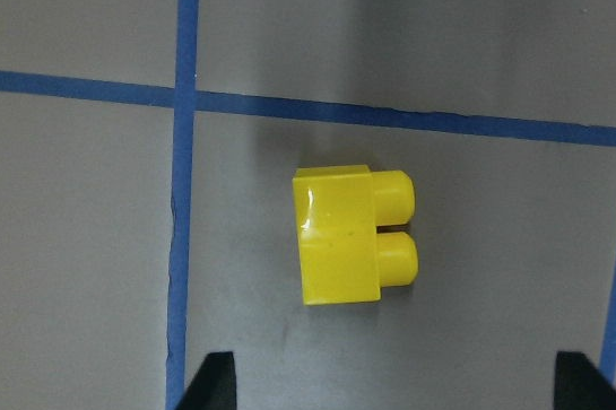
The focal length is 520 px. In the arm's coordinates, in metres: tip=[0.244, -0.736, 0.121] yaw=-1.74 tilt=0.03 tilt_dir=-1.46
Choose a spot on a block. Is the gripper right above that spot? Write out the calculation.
Block: pixel (349, 251)
Going straight down, the gripper lands at: (379, 274)
Offset right in the picture: about -0.013 m
Offset up in the picture: about 0.012 m
Picture right, in the arm's axes = (cos(yaw), sin(yaw)) = (cos(-1.74), sin(-1.74)) = (-0.168, -0.986)
Picture up, in the arm's axes = (-sin(yaw), cos(yaw)) = (0.986, -0.168)
Move = offset right * picture right + offset up * picture up = -0.013 * (-0.168, -0.986) + 0.012 * (0.986, -0.168) = (0.014, 0.011) m
Target = tip + move = (0.244, -0.736) + (0.014, 0.011) = (0.258, -0.725) m
Length of the move = sqrt(0.014^2 + 0.011^2) = 0.018 m
Lined up (within 0.02 m)? 0.018 < 0.02, so yes
